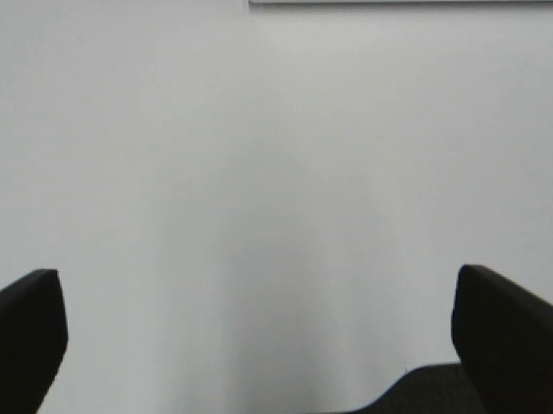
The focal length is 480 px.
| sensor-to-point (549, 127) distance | 39.8 cm. |
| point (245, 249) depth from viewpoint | 35.1 cm. |
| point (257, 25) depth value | 41.5 cm. |
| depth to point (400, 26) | 42.3 cm. |
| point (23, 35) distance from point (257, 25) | 19.8 cm. |
